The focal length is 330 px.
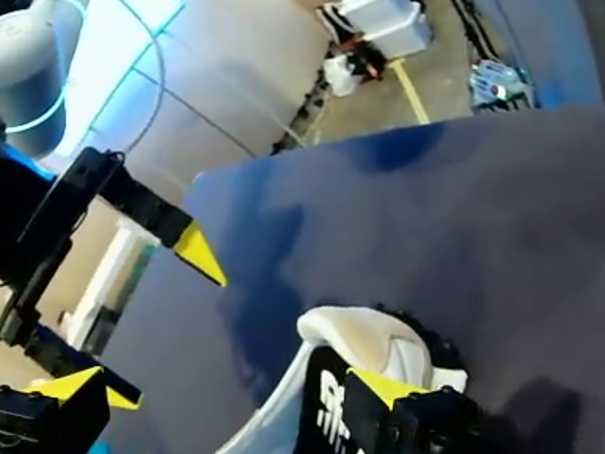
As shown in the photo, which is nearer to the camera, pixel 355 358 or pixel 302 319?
pixel 355 358

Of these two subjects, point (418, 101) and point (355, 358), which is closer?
point (355, 358)

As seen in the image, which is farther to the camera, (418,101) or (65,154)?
(418,101)

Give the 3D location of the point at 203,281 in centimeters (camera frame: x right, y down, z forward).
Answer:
(-16.5, 9.3, 53.6)

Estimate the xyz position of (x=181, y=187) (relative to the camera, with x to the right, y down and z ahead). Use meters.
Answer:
(-0.738, -0.250, 1.947)

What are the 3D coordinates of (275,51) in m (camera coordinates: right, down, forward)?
(-0.140, -1.345, 2.294)

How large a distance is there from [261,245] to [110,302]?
57.94 inches

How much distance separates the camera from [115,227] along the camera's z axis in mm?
1844

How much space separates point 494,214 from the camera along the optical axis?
250 mm

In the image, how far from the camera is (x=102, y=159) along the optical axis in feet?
0.512

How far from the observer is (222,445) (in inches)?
11.78

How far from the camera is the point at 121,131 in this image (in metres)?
1.647

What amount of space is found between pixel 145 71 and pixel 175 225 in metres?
1.975

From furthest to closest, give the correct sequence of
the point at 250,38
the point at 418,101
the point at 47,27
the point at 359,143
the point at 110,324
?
the point at 250,38, the point at 418,101, the point at 110,324, the point at 359,143, the point at 47,27

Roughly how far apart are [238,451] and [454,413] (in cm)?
15.3

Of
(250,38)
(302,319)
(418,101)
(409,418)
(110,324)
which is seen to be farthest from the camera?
(250,38)

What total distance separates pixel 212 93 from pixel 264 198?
175.2cm

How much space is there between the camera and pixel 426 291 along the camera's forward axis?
0.855 feet

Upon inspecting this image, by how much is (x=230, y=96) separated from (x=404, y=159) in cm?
198.7

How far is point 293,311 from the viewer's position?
1.163 feet

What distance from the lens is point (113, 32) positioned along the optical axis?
130.4cm

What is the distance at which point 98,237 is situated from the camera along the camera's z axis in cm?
178.8

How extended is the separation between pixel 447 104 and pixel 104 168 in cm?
170.5
